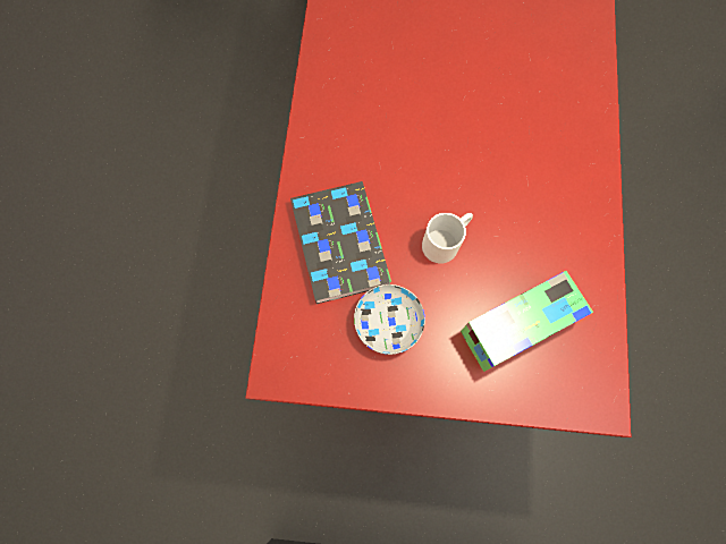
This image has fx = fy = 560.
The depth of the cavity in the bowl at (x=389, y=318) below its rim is 3 cm.
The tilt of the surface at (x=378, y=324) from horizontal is 0 deg.
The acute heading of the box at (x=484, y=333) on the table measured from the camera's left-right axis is 28 deg.
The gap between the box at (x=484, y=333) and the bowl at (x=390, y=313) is 7 cm.
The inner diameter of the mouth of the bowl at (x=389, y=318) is 13 cm.
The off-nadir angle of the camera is 17 deg.
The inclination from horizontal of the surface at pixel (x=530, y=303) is 0 deg.
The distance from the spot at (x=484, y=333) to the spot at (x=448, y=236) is 23 cm.
